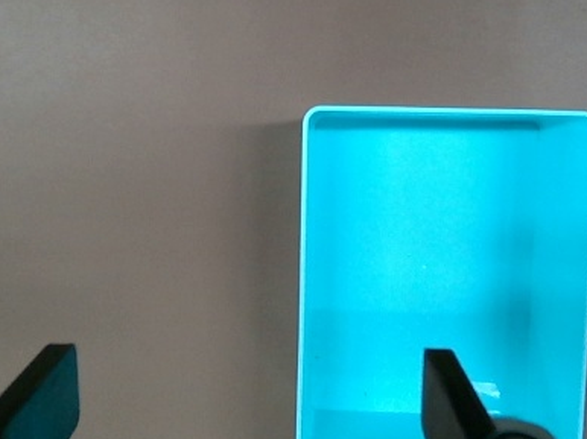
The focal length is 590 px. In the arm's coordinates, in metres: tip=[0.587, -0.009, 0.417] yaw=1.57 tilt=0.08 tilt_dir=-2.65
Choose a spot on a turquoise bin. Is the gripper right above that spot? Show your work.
Turquoise bin: pixel (447, 219)
Going straight down, the gripper lands at: (296, 187)
Gap right in the picture ≈ 0.149 m
Gap up in the picture ≈ -0.033 m
Picture right, in the arm's axes = (cos(yaw), sin(yaw)) = (cos(1.57), sin(1.57)) = (0.001, 1.000)
Picture up, in the arm's axes = (-sin(yaw), cos(yaw)) = (-1.000, 0.001)
Move = gap right × picture right + gap up × picture up = 0.149 × (0.001, 1.000) + (-0.033) × (-1.000, 0.001) = (0.033, 0.149) m
New position = tip + move = (0.587, -0.009) + (0.033, 0.149) = (0.620, 0.140) m
Length of the move = √(0.033² + 0.149²) = 0.153 m
Lined up (within 0.02 m)? 0.153 ≥ 0.02, so no
